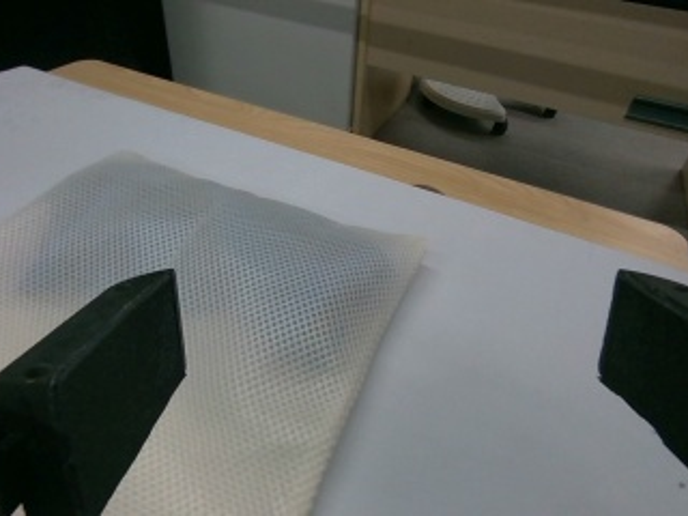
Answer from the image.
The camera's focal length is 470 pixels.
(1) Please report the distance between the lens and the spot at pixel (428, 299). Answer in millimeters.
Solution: Looks like 333 mm.
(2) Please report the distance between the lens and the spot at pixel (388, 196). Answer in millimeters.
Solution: Looks like 428 mm.
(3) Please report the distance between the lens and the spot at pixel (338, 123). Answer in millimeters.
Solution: Looks like 1607 mm.
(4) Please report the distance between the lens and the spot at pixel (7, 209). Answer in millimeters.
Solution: Looks like 380 mm.
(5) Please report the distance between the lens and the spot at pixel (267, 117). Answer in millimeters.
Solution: Looks like 569 mm.
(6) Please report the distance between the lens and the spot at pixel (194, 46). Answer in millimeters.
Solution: Looks like 1660 mm.
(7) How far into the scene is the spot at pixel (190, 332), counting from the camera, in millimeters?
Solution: Its depth is about 275 mm.
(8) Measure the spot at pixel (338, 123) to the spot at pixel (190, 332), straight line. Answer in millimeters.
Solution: Best guess: 1426 mm.
